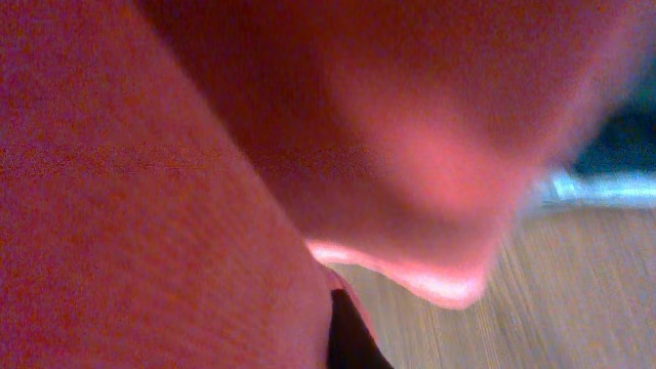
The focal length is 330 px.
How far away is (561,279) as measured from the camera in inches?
12.59

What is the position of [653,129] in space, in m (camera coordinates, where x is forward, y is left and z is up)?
(0.282, -0.281, 0.046)

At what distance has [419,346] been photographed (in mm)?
322

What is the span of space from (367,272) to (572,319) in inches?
7.68

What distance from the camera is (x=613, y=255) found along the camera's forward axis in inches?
12.55

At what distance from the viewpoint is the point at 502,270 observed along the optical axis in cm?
33.0

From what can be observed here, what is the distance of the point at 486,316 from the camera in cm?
32.1

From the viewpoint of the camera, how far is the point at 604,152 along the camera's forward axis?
0.968 ft

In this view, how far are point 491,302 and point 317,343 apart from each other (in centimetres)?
32.0

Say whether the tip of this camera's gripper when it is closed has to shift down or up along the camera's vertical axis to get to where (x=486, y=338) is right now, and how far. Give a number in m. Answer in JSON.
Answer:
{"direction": "down", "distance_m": 0.113}

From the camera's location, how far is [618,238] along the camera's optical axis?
322mm

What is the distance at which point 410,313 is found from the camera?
33.2 cm

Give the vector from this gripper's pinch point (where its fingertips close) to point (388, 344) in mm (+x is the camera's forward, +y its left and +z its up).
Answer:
(232, -63, -124)

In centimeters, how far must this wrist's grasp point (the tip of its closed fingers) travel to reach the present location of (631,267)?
36.8

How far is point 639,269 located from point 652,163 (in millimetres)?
100

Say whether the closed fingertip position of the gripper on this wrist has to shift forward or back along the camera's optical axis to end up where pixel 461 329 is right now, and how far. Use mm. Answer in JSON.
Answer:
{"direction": "forward", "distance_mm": 226}

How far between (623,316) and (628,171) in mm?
133

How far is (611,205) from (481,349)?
0.195 metres

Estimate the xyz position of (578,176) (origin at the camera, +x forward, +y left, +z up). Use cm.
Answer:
(30.8, -23.7, 0.6)

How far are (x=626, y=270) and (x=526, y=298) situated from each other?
9.7 centimetres

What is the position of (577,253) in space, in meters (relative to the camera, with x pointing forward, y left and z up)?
(0.324, -0.248, -0.069)

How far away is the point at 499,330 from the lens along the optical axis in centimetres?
31.6
